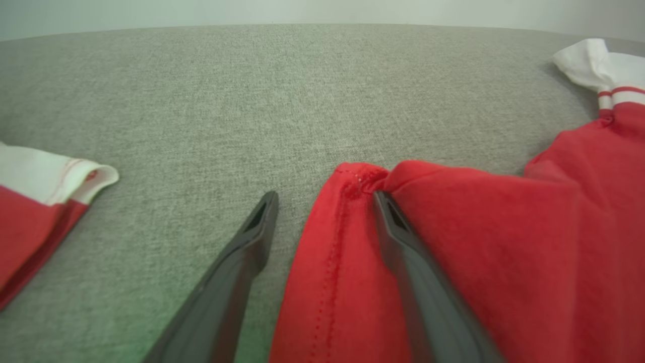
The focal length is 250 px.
Question: How far off is pixel <209, 155> from whoever took this picture (m)? Leave out the unit.
Answer: 0.107

Question: which is nearer, pixel <267, 133> or pixel <251, 241>
Answer: pixel <251, 241>

Question: Farther one, pixel <220, 264> or pixel <166, 83>?
Answer: pixel <166, 83>

